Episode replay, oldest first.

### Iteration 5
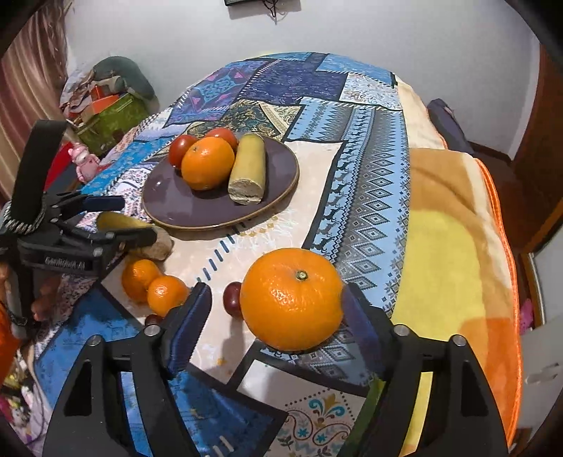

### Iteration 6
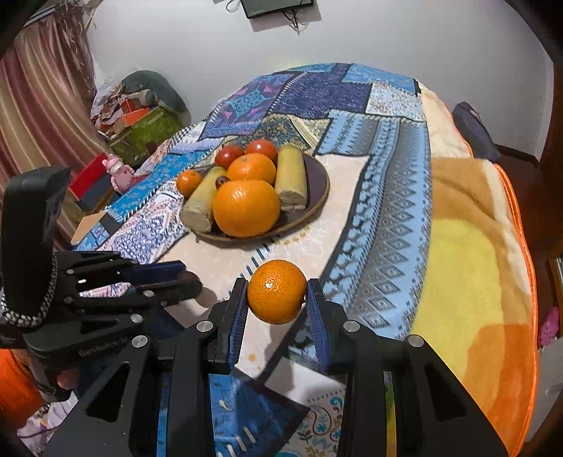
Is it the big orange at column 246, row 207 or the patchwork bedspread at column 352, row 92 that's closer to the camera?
the big orange
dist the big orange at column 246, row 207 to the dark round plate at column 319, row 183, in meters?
about 0.107 metres
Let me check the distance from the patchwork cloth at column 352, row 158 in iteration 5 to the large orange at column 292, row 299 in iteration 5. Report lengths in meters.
about 0.183 metres
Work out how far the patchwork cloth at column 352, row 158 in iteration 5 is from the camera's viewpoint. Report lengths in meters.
about 0.226 metres
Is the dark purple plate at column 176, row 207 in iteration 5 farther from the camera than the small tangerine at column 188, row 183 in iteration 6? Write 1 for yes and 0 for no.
0
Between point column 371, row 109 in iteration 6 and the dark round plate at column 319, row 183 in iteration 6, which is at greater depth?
point column 371, row 109 in iteration 6
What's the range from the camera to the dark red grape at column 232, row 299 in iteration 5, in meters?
about 0.148 metres
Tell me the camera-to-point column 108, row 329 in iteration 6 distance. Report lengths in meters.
about 0.082 metres
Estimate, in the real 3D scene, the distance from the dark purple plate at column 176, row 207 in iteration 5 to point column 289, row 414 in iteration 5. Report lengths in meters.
about 0.223 metres
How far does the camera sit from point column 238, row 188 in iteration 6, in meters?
about 0.198 metres
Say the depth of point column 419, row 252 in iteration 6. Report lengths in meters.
about 0.156 metres
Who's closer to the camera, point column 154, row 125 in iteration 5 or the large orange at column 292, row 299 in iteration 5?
the large orange at column 292, row 299 in iteration 5
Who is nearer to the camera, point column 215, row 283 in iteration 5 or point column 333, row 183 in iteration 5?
point column 215, row 283 in iteration 5
